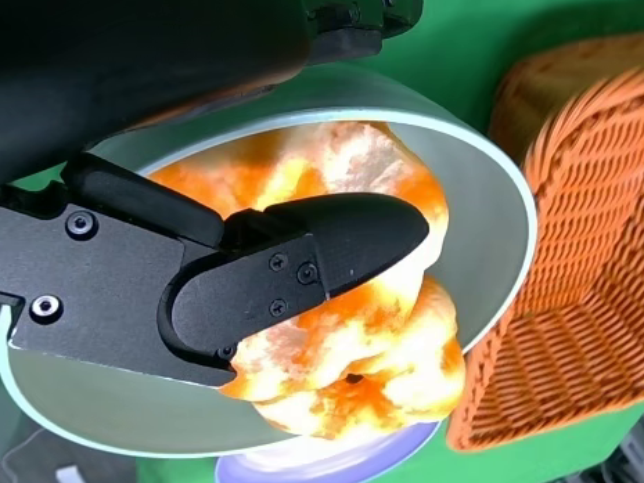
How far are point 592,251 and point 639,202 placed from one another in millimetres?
45

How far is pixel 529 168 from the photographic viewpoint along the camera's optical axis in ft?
0.72

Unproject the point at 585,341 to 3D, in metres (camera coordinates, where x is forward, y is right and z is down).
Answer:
(0.424, 0.205, 0.077)

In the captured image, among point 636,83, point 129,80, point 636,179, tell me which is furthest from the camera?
point 636,179

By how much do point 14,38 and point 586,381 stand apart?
440mm

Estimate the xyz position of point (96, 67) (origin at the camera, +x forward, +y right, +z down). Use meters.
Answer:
(0.070, -0.030, -0.023)

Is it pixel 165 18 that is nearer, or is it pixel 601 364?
pixel 165 18

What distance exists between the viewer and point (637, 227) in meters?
0.37

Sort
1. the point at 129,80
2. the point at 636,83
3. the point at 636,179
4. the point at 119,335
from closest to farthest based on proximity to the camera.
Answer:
the point at 129,80 < the point at 119,335 < the point at 636,83 < the point at 636,179

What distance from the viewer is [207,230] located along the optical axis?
0.12 m

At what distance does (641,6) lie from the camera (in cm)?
27.2

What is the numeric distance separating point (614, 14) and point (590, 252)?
0.18m

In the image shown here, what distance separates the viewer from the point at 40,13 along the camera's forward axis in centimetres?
6.6

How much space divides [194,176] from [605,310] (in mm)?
371

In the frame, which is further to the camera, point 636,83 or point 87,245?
point 636,83

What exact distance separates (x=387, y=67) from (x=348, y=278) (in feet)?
0.52

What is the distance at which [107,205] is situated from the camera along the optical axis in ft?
0.34

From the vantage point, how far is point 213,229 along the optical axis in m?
0.12

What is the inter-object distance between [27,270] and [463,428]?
32.1 centimetres

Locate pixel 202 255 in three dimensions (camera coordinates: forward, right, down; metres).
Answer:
(0.117, -0.026, 0.003)

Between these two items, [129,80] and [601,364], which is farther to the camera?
[601,364]

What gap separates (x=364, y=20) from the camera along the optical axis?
0.465ft

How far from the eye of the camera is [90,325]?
0.10m
